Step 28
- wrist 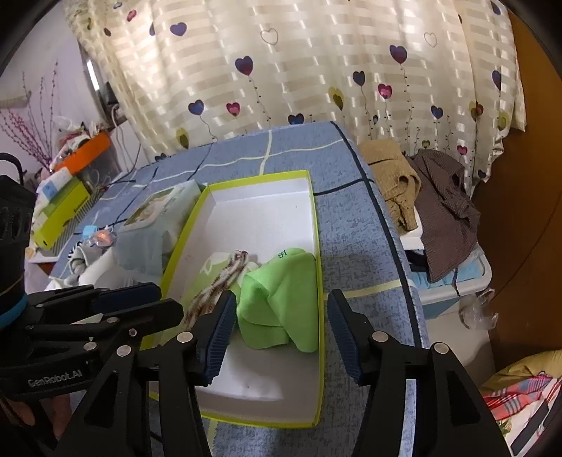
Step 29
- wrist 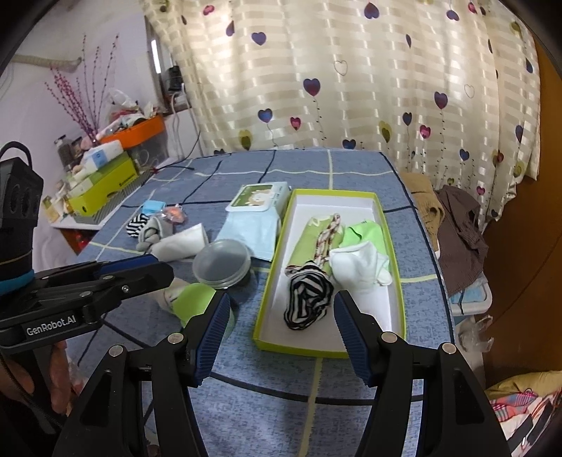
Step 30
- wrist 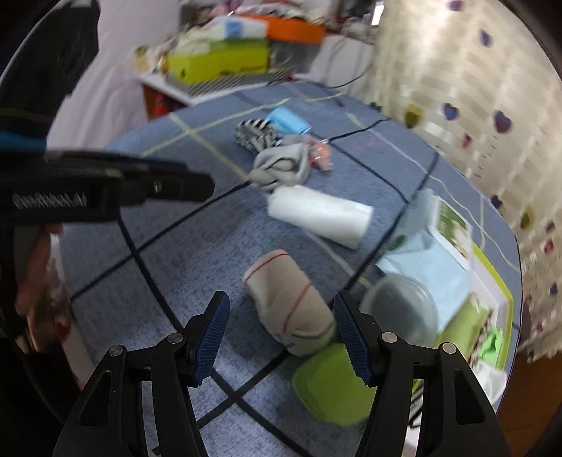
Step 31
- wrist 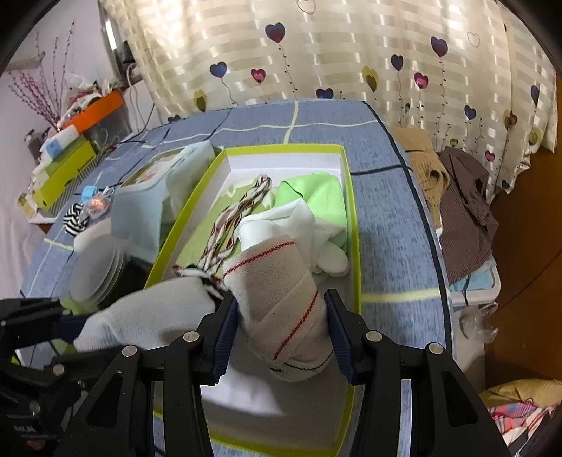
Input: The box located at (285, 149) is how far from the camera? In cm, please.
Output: 25.0
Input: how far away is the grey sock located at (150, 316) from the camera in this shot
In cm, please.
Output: 9.2
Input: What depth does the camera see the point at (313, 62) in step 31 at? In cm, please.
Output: 41.1
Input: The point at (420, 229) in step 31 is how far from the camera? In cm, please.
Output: 16.7
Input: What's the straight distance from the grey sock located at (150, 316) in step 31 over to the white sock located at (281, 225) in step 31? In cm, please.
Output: 9.1
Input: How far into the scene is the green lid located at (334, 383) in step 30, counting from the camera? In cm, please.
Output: 10.2
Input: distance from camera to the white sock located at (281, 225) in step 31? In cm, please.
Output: 13.0
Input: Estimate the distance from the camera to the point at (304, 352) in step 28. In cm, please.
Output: 15.4
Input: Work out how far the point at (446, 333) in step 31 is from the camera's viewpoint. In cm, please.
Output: 11.1
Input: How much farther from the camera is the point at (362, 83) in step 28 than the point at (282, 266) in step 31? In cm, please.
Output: 34.1
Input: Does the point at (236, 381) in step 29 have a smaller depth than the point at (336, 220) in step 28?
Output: yes
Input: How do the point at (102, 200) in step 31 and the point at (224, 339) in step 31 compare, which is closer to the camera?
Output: point at (224, 339) in step 31
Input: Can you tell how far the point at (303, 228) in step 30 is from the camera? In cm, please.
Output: 22.3
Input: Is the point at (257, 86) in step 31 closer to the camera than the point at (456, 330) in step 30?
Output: no
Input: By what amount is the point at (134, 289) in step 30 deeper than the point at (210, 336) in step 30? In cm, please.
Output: 8.3
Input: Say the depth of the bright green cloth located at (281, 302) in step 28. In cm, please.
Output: 16.8
